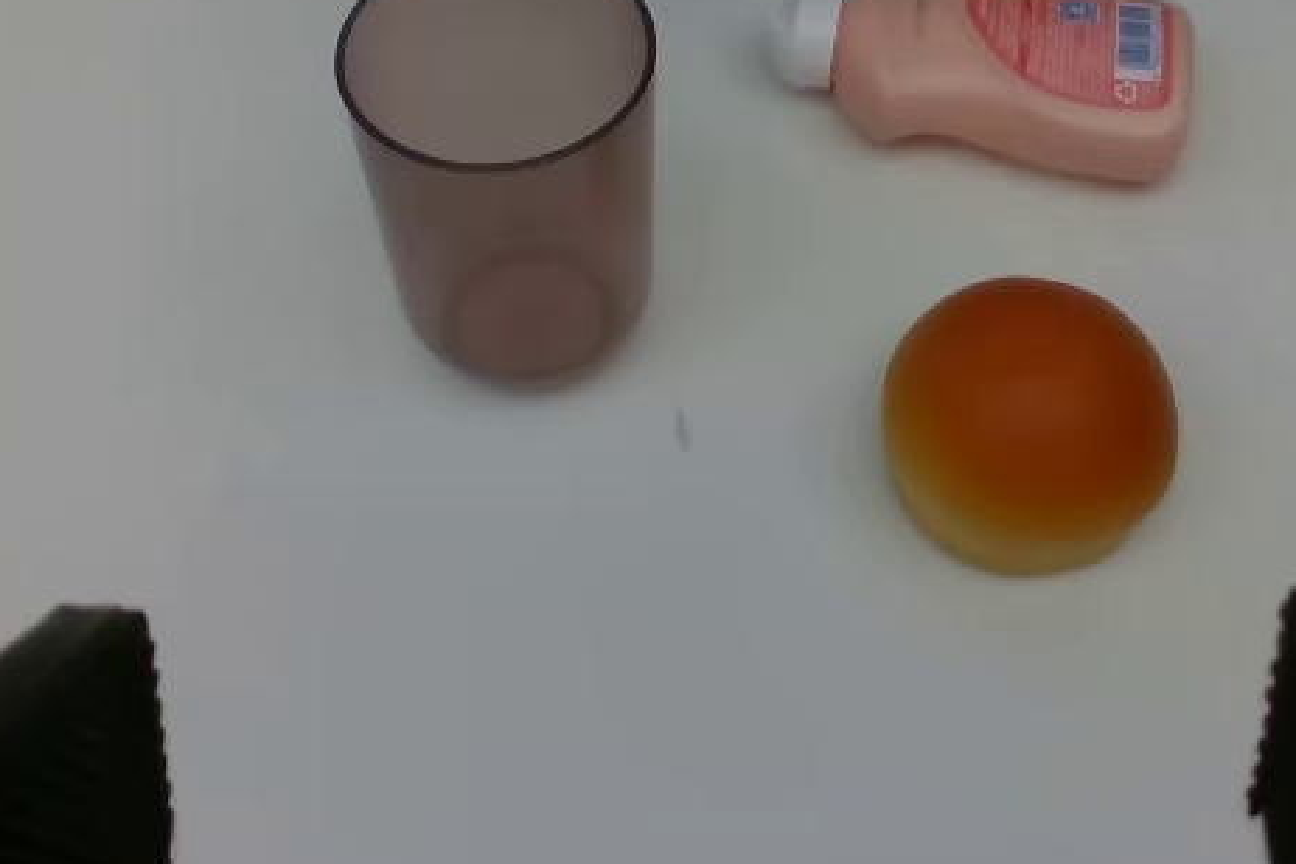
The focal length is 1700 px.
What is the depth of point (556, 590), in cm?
39.7
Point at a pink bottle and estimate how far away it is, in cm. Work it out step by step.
Pixel: (1061, 79)
Opposite edges: (771, 41), (1191, 98)
Span in the image = √((1191 - 771)² + (98 - 41)²) = 424 px
Actual span ≈ 11.2 cm
Distance from the camera = focal length · actual span / span in the image = 1700 · 11.2 / 424 = 44.9 cm
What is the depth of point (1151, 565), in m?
0.401
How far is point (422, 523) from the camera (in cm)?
40.7
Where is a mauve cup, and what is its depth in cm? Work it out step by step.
Pixel: (495, 65)
Opposite edges: (363, 161), (652, 161)
Span in the image = 652 - 363 = 289 px
Actual span ≈ 6.4 cm
Distance from the camera = focal length · actual span / span in the image = 1700 · 6.4 / 289 = 37.6 cm
